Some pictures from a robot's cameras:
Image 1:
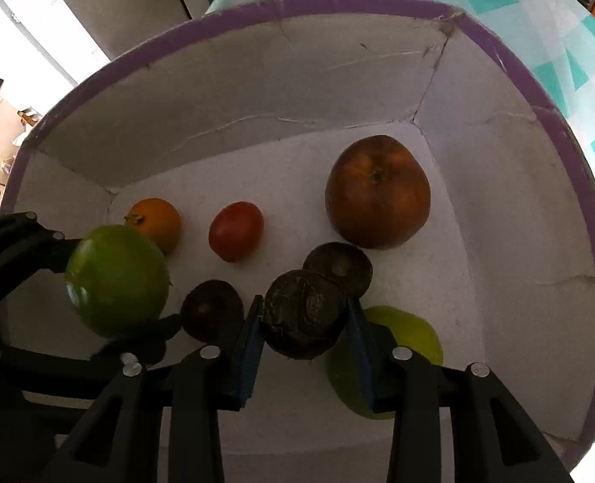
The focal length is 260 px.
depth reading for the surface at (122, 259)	10.2 centimetres.
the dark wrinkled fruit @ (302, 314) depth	10.4 centimetres.
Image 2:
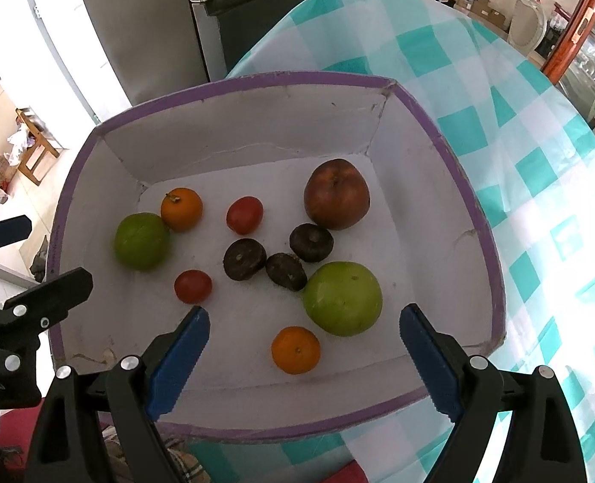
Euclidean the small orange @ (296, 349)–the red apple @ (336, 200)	13.0 centimetres.
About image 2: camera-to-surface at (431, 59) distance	21.9 centimetres.
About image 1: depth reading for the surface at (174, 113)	14.7 centimetres.
